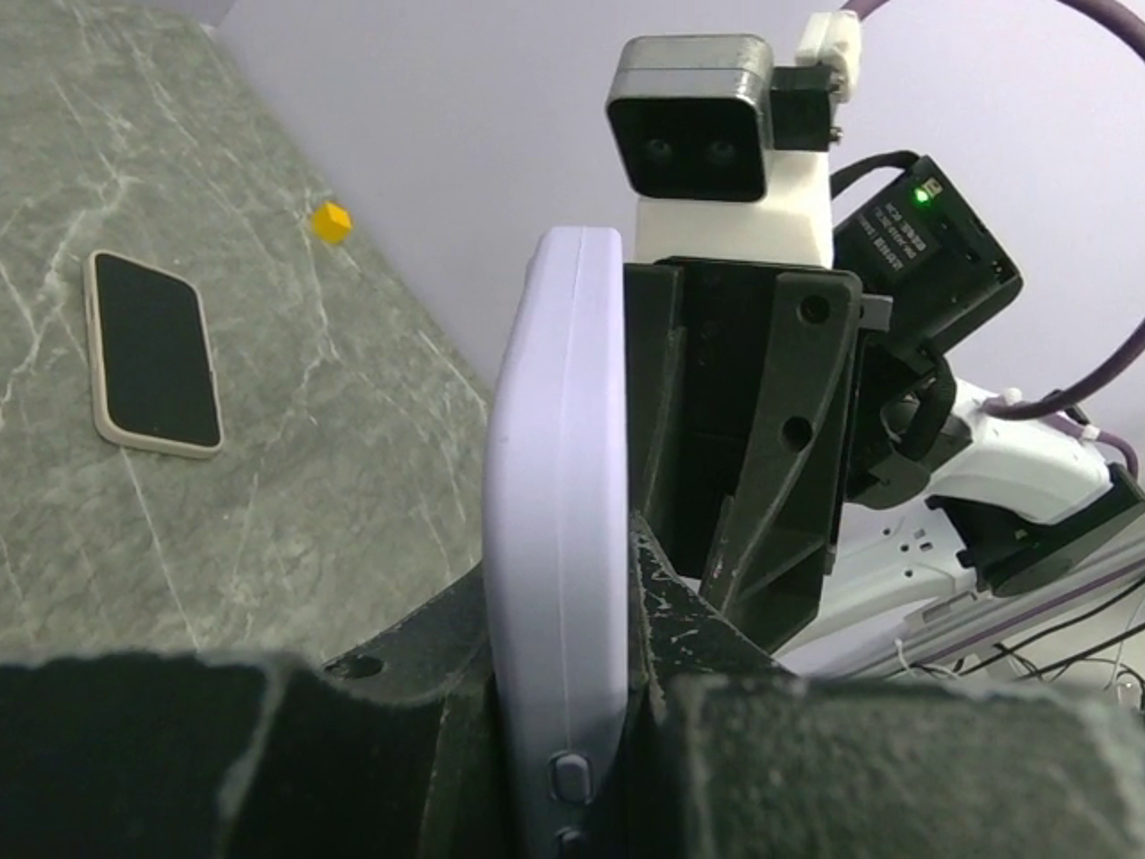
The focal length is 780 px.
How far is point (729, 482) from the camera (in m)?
0.23
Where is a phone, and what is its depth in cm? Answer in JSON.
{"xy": [145, 321], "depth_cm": 50.9}
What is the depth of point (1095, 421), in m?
0.79
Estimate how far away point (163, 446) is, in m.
0.47
